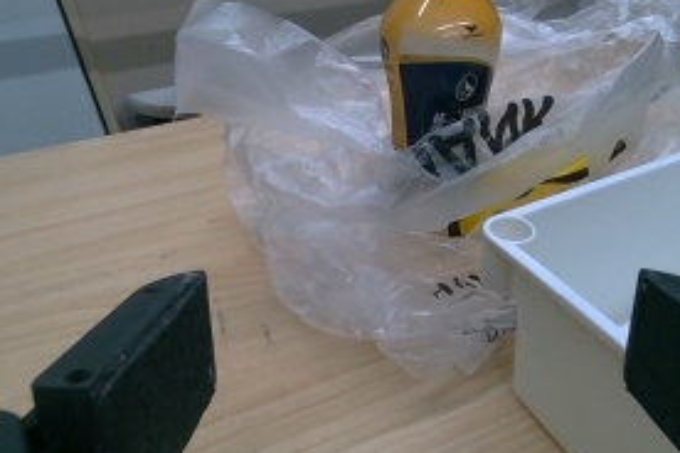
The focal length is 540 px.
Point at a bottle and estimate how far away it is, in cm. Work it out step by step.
Position in the image: (439, 60)
Opposite edges: (385, 61), (496, 61)
Size in the image = 496 - 385 = 111 px
True size ≈ 5.3 cm
Depth = focal length · true size / size in the image = 540 · 5.3 / 111 = 25.8 cm
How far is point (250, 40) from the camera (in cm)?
21.0
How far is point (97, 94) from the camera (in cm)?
129.4
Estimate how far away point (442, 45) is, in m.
0.244
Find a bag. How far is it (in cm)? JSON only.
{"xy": [336, 208], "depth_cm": 21.6}
